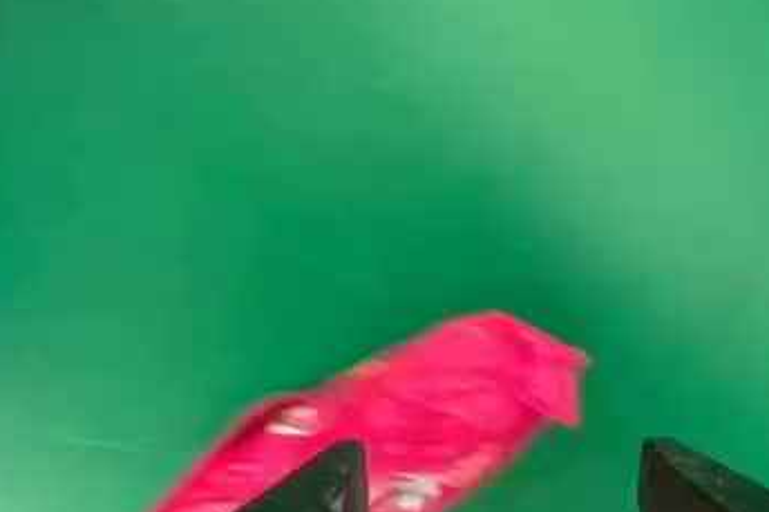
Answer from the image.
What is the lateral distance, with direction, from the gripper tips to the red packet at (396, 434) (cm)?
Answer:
1.8cm left.
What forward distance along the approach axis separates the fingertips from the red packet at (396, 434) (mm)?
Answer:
14mm.
